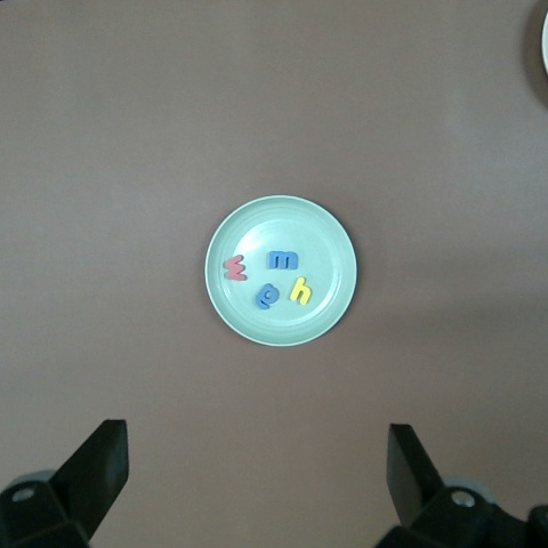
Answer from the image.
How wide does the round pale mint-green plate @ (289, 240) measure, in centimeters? 19.9 cm
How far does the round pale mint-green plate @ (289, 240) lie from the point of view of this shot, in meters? 0.600 m
